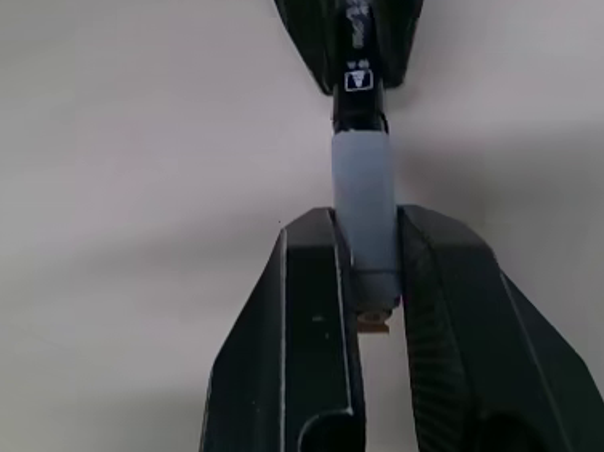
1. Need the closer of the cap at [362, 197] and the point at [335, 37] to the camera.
the cap at [362, 197]
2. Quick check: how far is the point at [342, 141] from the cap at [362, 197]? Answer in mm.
approx. 12 millimeters
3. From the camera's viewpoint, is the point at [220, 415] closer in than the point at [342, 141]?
yes
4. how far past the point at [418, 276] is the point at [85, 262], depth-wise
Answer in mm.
approx. 45 millimeters
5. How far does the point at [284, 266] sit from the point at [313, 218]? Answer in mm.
approx. 18 millimeters
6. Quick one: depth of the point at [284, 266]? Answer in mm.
approx. 76 millimeters
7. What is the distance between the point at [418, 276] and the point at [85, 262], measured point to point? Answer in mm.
approx. 73 millimeters
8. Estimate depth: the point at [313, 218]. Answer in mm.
approx. 93 millimeters
